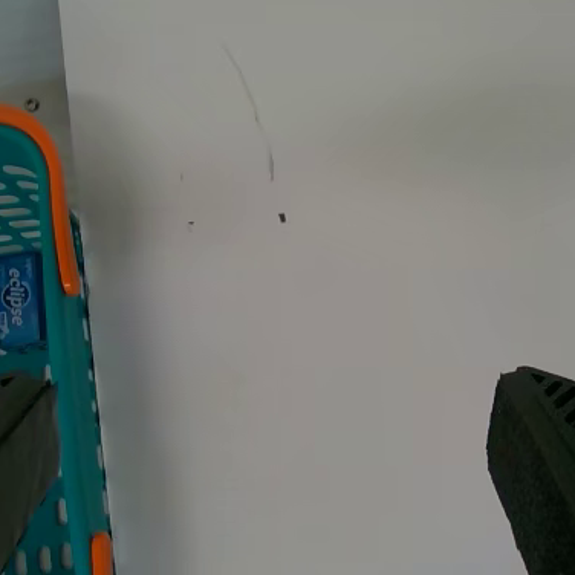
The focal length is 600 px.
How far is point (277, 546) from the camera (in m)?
0.345
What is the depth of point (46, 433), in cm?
10.7
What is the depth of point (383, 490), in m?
0.351
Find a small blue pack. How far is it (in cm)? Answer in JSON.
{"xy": [19, 300], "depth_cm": 48.9}
